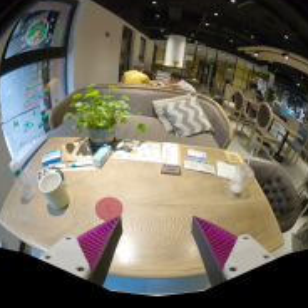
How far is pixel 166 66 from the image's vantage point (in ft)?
13.342

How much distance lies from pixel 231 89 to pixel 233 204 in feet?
12.339

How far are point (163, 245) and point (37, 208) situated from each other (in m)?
0.442

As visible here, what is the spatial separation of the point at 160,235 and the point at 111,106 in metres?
0.504

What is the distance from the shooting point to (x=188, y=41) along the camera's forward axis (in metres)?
4.289

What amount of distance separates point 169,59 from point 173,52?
293 millimetres

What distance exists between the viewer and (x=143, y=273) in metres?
0.266

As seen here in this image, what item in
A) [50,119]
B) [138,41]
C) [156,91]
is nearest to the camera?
[50,119]

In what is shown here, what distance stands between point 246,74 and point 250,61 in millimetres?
732

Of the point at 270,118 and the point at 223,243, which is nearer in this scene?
the point at 223,243

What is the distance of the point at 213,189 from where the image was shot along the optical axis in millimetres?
524

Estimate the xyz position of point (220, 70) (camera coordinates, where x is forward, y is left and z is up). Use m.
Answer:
(4.878, -2.683, 3.485)

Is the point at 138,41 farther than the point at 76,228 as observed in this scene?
Yes

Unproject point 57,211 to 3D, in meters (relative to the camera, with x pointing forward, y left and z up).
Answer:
(0.373, 0.318, -0.182)

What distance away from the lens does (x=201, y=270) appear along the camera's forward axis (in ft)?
0.896

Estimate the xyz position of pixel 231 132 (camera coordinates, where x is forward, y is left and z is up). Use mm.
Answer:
(1152, -681, 194)

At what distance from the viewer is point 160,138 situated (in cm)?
124.4

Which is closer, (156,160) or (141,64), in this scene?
(156,160)

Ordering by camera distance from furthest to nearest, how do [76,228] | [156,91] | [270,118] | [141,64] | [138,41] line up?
[138,41] → [141,64] → [270,118] → [156,91] → [76,228]

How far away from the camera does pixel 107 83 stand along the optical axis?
2.677m

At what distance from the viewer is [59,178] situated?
383mm

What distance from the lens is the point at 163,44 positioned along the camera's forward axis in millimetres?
4723

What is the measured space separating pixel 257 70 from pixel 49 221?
7.522 m
